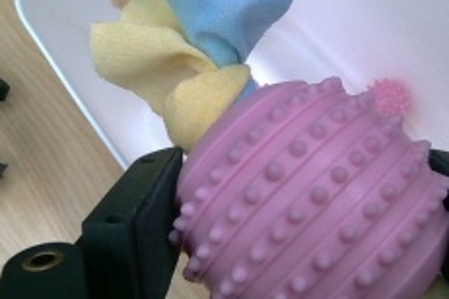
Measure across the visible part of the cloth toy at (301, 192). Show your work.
Actual size ≈ 5.1 cm
Endpoints: (181, 248), (412, 141)
Size in pixels = √((412 - 181)² + (248 - 141)²) = 255 px
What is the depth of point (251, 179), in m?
0.078
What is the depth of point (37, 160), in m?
0.319
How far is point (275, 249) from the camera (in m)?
0.075
